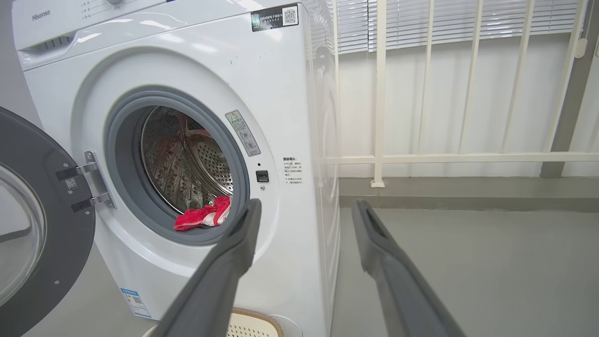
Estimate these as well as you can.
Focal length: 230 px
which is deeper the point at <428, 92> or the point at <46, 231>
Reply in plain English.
The point at <428, 92> is the farther one.
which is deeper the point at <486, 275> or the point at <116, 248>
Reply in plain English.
The point at <486, 275> is the farther one.
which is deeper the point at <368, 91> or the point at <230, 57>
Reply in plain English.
The point at <368, 91> is the farther one.
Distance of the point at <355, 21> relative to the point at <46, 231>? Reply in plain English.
My estimate is 1.224 m.
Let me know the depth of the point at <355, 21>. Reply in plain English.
1.012 m, roughly.
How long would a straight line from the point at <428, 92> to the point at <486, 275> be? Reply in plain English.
Roughly 0.787 m in a straight line.
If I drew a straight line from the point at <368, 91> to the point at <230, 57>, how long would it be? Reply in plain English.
Just about 0.898 m.
